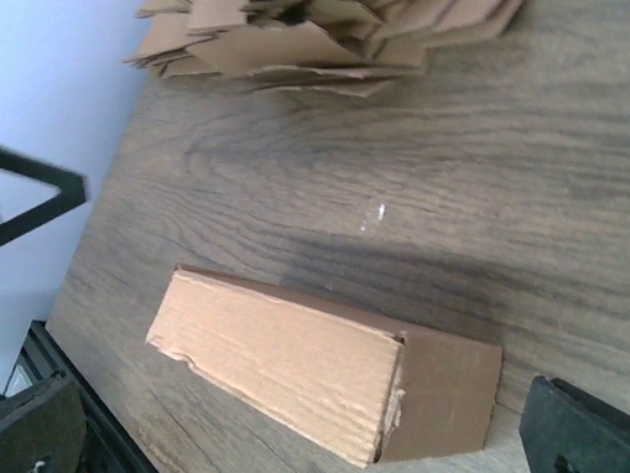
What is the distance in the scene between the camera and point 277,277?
38.1 centimetres

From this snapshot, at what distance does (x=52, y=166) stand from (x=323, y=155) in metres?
0.207

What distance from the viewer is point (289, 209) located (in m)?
0.396

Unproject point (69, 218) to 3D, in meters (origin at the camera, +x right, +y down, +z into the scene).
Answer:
(-0.376, -0.028, 0.722)

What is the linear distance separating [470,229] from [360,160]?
108 mm

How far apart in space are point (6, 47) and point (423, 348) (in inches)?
27.46

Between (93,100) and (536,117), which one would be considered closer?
(536,117)

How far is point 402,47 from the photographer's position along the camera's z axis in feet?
1.156

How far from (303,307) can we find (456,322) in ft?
0.323

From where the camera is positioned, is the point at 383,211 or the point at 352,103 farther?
the point at 352,103

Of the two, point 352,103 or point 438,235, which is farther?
point 352,103

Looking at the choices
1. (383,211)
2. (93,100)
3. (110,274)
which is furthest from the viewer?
(93,100)

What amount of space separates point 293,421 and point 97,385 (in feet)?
1.314

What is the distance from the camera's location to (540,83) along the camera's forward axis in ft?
0.929

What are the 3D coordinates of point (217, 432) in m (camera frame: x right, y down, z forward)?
(-0.077, 0.153, 0.374)

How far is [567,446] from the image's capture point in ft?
0.268

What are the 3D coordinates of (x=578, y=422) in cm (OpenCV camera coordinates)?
(4.2, 3.0, 7.8)

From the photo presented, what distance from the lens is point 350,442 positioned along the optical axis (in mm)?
187

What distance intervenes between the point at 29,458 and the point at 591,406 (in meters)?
0.092

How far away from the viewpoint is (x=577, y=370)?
8.96 inches

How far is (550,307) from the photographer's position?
0.243 m

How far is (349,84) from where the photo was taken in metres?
0.329

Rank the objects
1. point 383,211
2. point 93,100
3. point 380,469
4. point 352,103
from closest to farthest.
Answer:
point 380,469 < point 383,211 < point 352,103 < point 93,100
